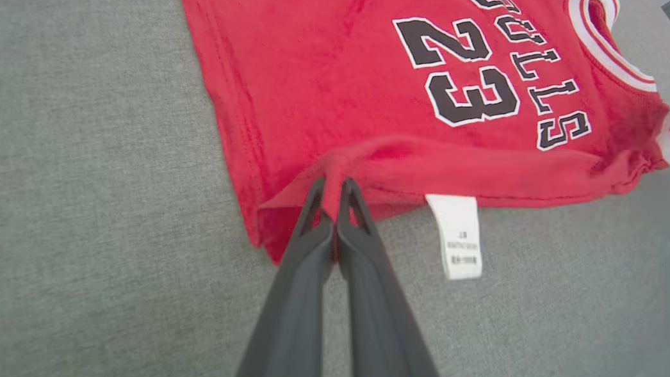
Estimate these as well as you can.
Estimate depth: the red jersey near (330, 54).
1) 11.3 centimetres 2) 20.1 centimetres
-> 2) 20.1 centimetres
Less than 41 centimetres between the lens and the spot at (84, 45)?
1) Yes 2) No
-> 1) Yes
Tell me how far into the scene the spot at (538, 57) sits, measured from the camera.
1) 13.0 centimetres 2) 25.7 centimetres
-> 2) 25.7 centimetres
What's the depth to the spot at (578, 278)?
1) 11.0 centimetres 2) 46.6 centimetres 3) 22.6 centimetres
-> 3) 22.6 centimetres
Is the spot at (250, 190) nearer the camera than the spot at (382, 73), or is it the reverse?
1) the spot at (382, 73) 2) the spot at (250, 190)
-> 2) the spot at (250, 190)
Out of the spot at (20, 150) and the spot at (667, 312), which one is the farther away?
1) the spot at (20, 150) 2) the spot at (667, 312)
-> 2) the spot at (667, 312)
